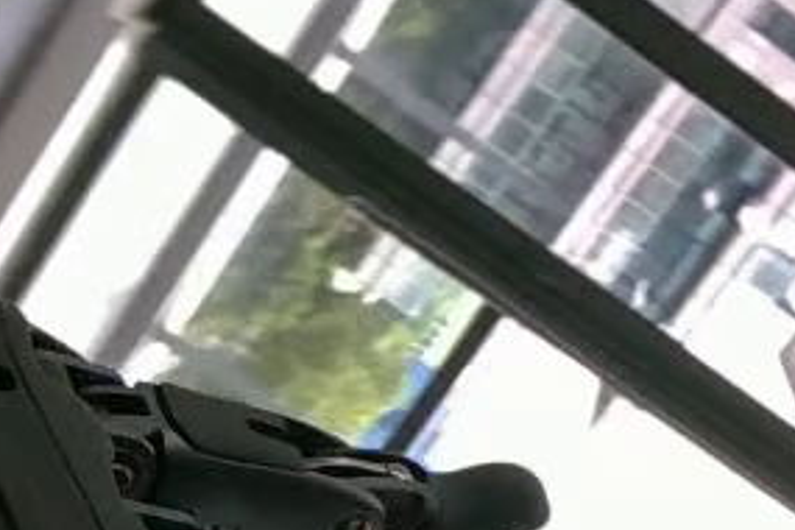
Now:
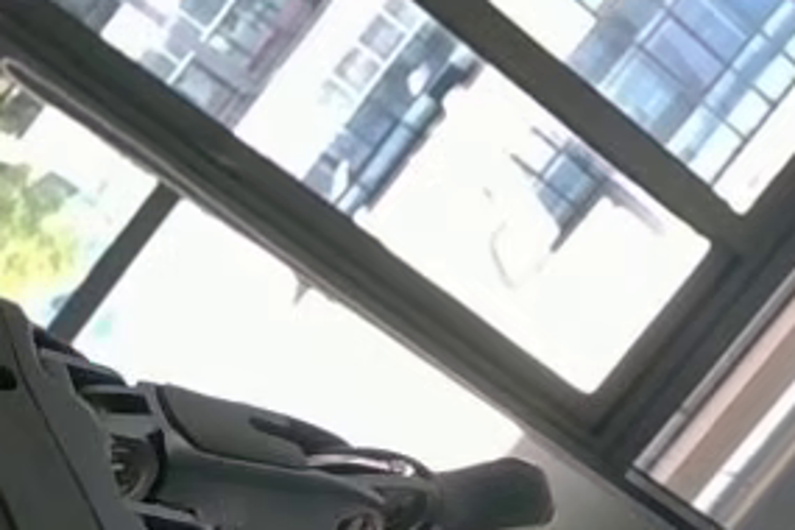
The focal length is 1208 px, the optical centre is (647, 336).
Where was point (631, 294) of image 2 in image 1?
out of view
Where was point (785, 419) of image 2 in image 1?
out of view
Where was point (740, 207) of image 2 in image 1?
out of view
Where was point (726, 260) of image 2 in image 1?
out of view
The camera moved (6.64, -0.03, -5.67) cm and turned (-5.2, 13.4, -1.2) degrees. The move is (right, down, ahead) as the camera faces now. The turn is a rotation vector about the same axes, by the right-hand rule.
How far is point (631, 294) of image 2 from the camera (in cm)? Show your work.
Same point in image 1: out of view, so can't triangulate
Estimated depth: about 313.7 cm
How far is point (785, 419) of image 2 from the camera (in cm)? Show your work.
Same point in image 1: out of view, so can't triangulate
Estimated depth: about 322.8 cm
